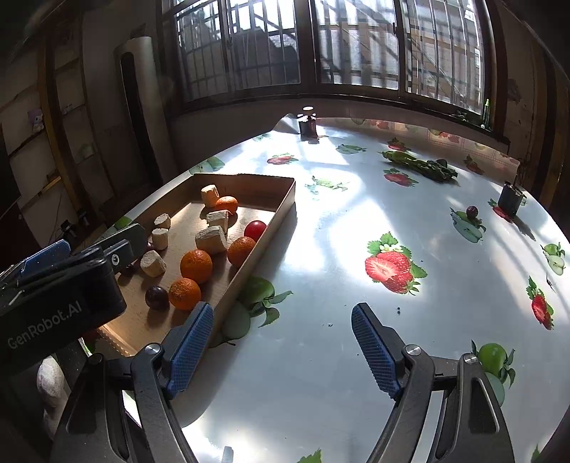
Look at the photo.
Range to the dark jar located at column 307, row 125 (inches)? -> about 24.2 inches
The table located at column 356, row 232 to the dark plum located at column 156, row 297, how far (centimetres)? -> about 23.9 centimetres
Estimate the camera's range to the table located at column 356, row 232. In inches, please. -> about 10.3 inches
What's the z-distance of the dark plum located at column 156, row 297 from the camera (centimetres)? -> about 18.4 centimetres
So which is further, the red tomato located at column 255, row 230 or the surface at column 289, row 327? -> the red tomato located at column 255, row 230
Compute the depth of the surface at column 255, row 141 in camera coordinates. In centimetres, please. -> about 57.6 centimetres
